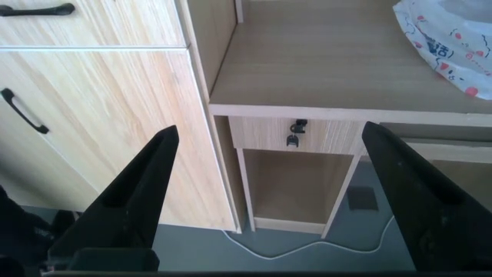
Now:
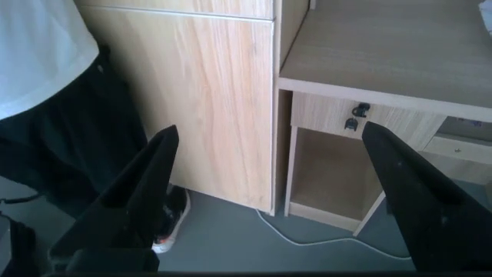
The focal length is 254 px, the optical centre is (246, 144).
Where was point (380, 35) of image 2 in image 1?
[309, 44]
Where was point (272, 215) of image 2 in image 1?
[239, 232]
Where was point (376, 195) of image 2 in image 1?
[334, 198]
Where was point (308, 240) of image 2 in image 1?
[278, 252]
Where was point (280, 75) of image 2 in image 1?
[211, 101]
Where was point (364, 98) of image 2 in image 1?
[299, 114]
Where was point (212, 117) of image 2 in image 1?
hidden
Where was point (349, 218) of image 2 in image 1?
[315, 224]
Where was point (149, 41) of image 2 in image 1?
[57, 80]
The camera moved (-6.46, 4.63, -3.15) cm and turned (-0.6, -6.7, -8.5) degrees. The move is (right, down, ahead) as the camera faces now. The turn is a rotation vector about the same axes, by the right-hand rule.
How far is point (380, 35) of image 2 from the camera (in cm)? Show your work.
In image 1: (309, 44)
Lens distortion: small
Corrected for the turn = (309, 44) rotated by (0.6, 6.7, 8.5) degrees = (357, 50)
Shift in x = 357 - 380 = -23 px
Pixels from centre = 357 - 246 = 111 px
Depth = (focal length * move right - pixels from centre * move ahead) / shift = (254 * (-6.46) - 111 * (-3.15)) / (-23) = (-1640.84 - (-349.65)) / (-23) = -1291.19 / (-23) = 56.1 cm
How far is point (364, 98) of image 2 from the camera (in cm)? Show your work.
In image 1: (299, 114)
Lens distortion: small
Corrected for the turn = (299, 114) rotated by (0.6, 6.7, 8.5) degrees = (335, 121)
Shift in x = 335 - 364 = -29 px
Pixels from centre = 335 - 246 = 89 px
Depth = (focal length * move right - pixels from centre * move ahead) / shift = (254 * (-6.46) - 89 * (-3.15)) / (-29) = (-1640.84 - (-280.35)) / (-29) = -1360.49 / (-29) = 46.9 cm
